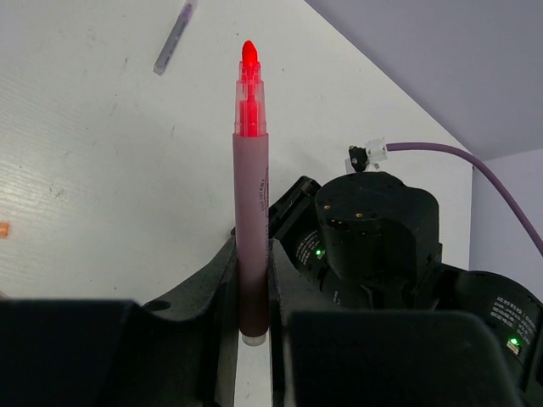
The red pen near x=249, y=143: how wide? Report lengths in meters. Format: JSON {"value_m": 0.010}
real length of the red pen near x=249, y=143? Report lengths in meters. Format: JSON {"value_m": 0.101}
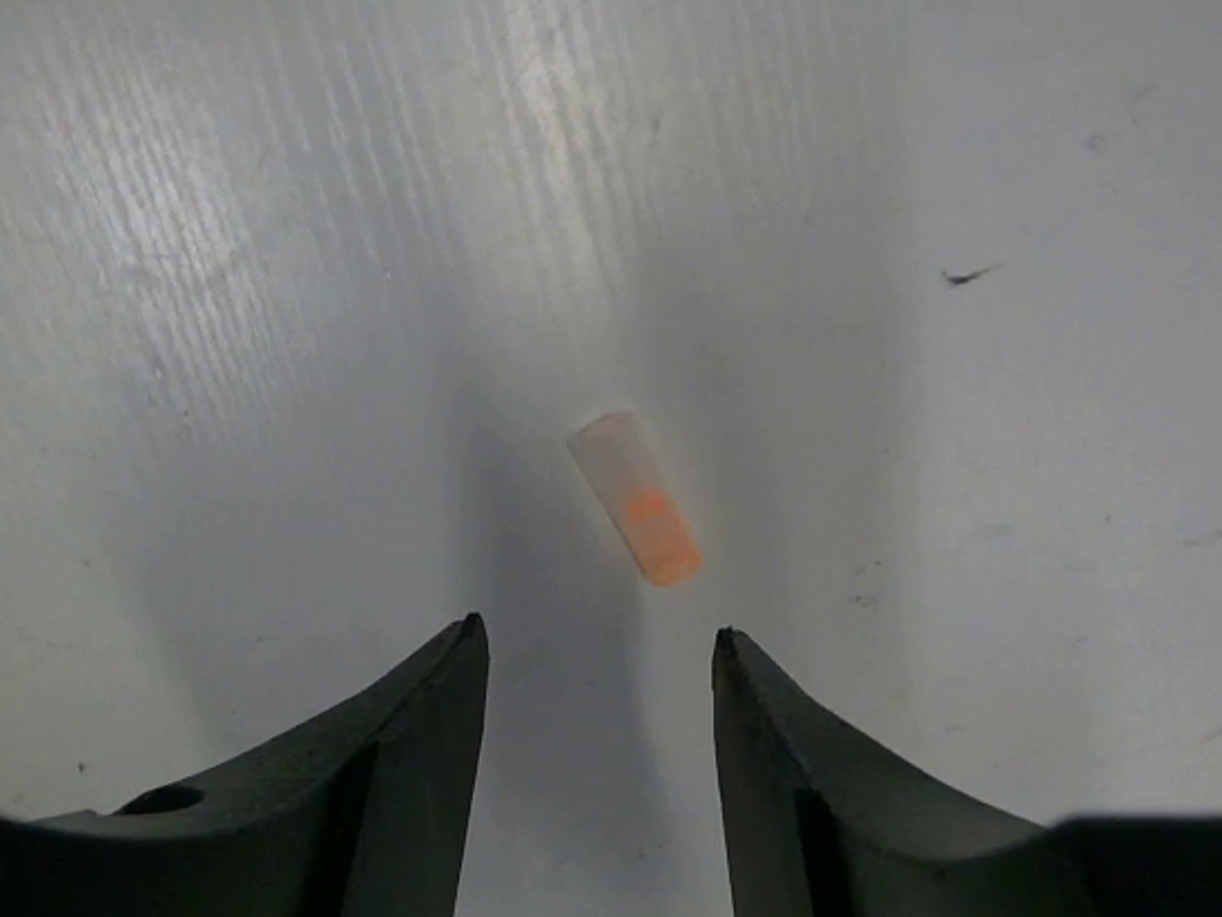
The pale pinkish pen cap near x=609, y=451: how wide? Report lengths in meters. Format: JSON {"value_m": 0.014}
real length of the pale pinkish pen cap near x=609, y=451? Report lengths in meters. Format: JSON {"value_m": 0.042}
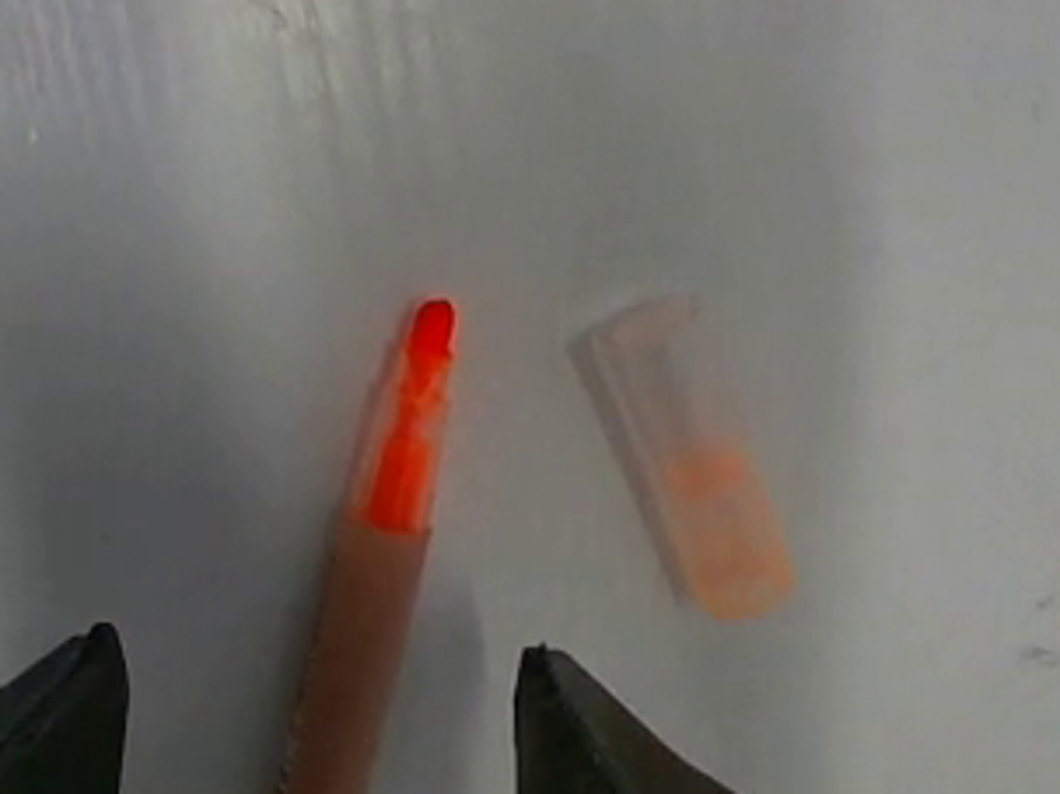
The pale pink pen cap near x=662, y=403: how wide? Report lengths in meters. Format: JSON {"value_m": 0.015}
